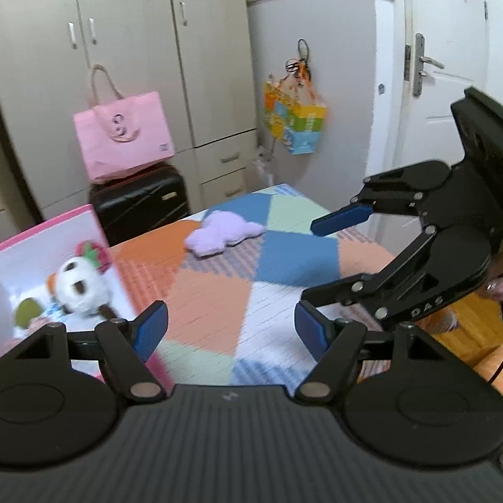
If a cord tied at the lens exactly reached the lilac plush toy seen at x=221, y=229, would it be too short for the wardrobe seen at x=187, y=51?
yes
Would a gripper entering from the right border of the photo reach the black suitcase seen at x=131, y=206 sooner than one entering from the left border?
no
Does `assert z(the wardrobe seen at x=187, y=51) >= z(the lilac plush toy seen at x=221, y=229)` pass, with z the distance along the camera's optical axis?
yes
